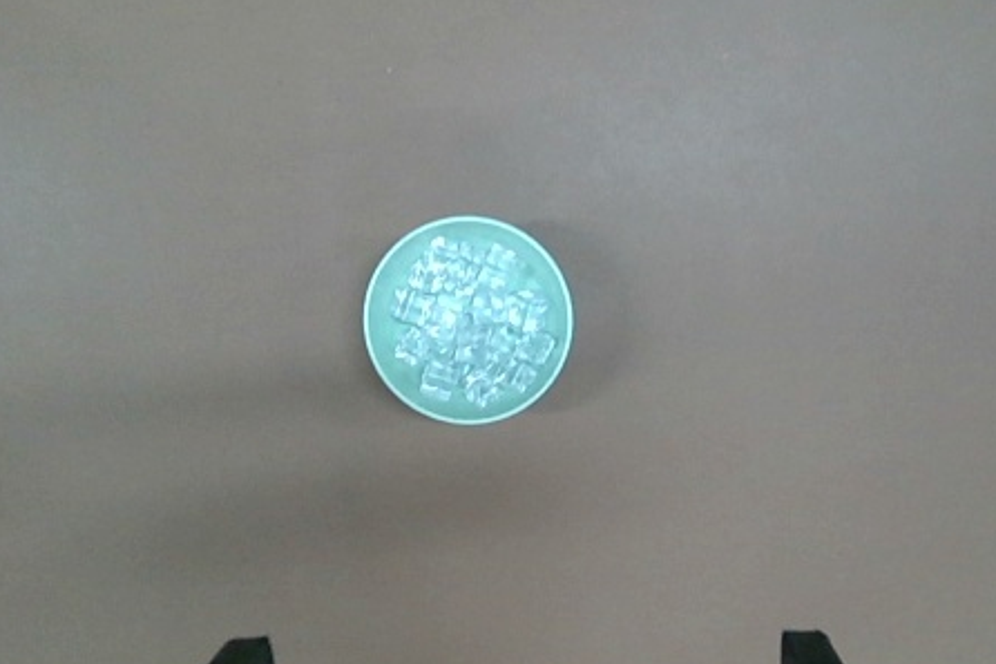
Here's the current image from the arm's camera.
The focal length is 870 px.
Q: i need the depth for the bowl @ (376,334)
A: approximately 57.0 centimetres
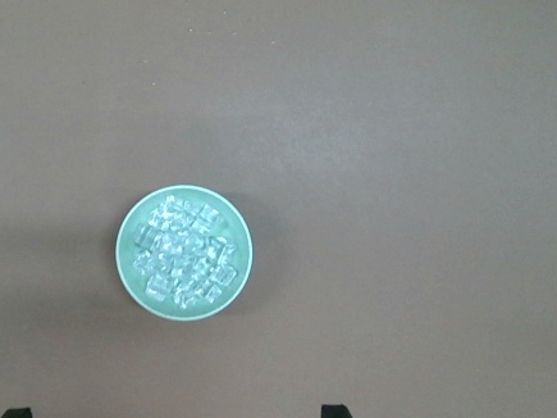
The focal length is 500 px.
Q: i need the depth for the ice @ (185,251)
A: approximately 52.2 centimetres
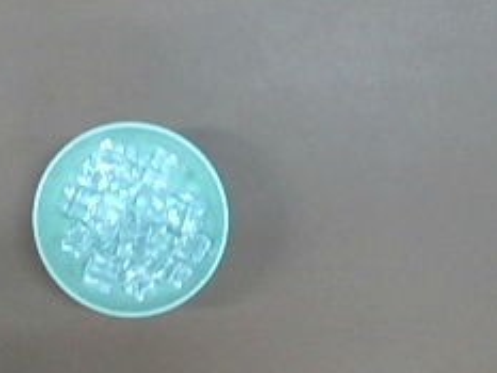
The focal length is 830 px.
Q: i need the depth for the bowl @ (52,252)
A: approximately 58.5 centimetres
